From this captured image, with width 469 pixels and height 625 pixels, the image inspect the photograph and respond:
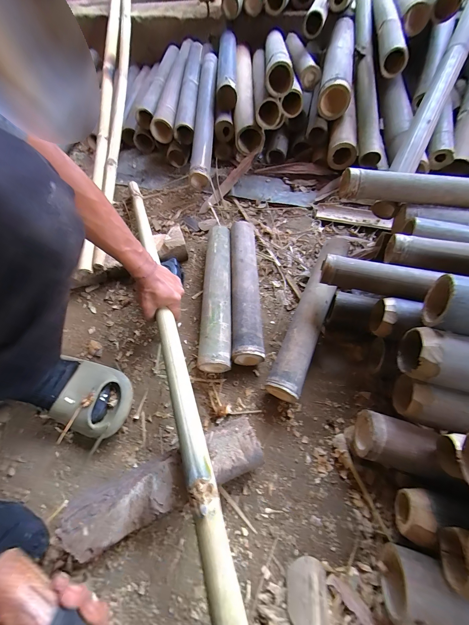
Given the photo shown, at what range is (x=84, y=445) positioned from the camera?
42.8 centimetres

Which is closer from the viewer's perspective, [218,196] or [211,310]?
[211,310]

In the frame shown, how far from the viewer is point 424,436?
0.352m

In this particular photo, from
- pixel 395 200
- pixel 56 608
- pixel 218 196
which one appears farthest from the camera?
pixel 218 196

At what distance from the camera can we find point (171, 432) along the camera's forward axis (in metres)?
0.432

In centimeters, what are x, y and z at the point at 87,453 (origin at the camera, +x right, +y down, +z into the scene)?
(-24.3, 23.3, 42.3)

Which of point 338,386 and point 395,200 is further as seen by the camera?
point 395,200

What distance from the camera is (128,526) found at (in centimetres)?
34.1

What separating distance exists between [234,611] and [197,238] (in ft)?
2.154

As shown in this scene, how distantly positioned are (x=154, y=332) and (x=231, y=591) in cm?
40.5

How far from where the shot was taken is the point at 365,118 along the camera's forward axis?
0.616 metres

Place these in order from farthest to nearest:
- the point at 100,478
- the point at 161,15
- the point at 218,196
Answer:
1. the point at 161,15
2. the point at 218,196
3. the point at 100,478

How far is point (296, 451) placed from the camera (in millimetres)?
411

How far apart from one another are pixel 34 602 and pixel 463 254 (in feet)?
2.165

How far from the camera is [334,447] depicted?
409mm

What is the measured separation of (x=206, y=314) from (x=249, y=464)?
0.843ft

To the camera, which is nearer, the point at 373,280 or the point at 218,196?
the point at 373,280

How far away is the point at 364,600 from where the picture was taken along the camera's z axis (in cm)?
31.9

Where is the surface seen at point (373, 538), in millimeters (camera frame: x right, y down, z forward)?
(191, 310, 352)

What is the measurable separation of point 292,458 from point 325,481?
0.056m

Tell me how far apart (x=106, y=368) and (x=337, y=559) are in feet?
1.502

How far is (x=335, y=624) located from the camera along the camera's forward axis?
1.016 ft

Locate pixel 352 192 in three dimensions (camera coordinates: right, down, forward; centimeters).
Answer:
(22.3, -22.6, 48.4)
